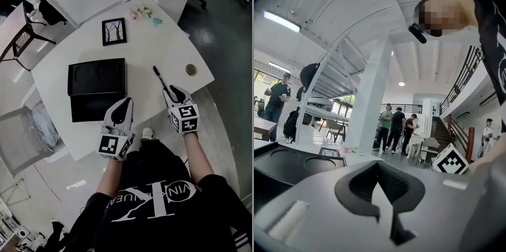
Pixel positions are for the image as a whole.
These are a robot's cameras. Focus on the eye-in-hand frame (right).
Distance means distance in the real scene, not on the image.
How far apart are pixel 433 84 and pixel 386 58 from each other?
6178mm

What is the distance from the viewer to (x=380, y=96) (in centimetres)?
82.5

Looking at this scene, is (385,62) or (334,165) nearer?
(334,165)

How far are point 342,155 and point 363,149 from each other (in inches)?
12.21

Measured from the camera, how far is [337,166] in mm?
177

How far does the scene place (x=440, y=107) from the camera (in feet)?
16.749

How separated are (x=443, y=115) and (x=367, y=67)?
5694mm

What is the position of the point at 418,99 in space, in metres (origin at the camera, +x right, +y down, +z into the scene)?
(3.228, -2.214, 5.595)

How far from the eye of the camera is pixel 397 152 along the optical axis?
2.810m

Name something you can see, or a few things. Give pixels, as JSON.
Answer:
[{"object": "box", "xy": [286, 165]}]

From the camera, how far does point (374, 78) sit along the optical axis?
69.5cm

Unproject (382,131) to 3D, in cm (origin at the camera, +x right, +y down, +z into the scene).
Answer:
(9.0, 17.3, 247.4)

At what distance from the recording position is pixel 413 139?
2208 mm

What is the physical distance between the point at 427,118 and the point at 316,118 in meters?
5.954

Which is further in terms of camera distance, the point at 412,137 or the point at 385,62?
the point at 412,137

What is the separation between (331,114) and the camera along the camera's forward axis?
2.013ft

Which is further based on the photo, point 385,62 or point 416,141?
point 416,141

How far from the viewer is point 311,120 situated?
72.12 inches
